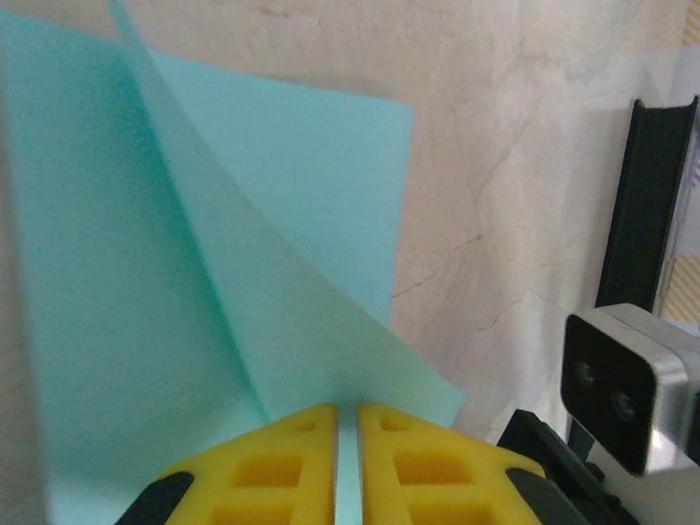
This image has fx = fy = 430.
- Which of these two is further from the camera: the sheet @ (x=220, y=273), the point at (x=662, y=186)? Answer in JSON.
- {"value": "point at (x=662, y=186)"}
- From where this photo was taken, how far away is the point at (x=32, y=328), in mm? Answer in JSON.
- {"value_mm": 68}
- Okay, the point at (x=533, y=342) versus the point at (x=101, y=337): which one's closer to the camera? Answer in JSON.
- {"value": "point at (x=101, y=337)"}
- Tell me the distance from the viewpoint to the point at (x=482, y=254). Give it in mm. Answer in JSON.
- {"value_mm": 191}
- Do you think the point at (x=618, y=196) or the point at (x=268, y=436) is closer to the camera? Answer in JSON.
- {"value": "point at (x=268, y=436)"}
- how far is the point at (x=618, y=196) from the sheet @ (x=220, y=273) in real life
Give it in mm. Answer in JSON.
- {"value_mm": 410}
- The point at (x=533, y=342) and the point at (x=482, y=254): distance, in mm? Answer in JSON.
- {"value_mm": 114}
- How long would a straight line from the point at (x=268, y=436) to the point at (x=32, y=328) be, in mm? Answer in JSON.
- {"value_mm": 42}
